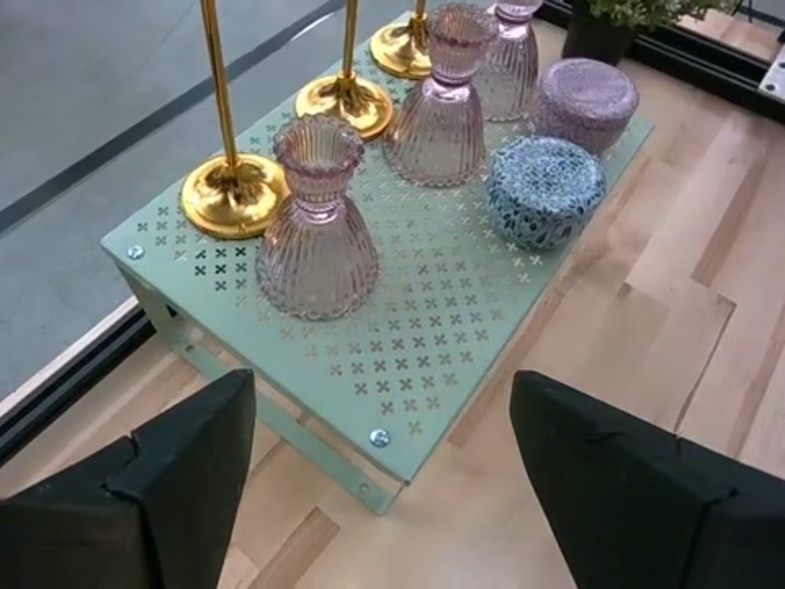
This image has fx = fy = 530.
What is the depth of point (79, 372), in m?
0.39
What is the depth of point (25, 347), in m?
1.30
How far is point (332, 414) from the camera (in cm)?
25.5
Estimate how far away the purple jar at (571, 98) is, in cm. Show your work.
Actual size: about 5.9 cm
Opposite edges: (537, 87), (629, 119)
Apparent size = sqrt((629 - 537)^2 + (119 - 87)^2) = 97 px
Distance from the camera = focal length * actual size / apparent size = 530 * 5.9 / 97 = 32.2 cm
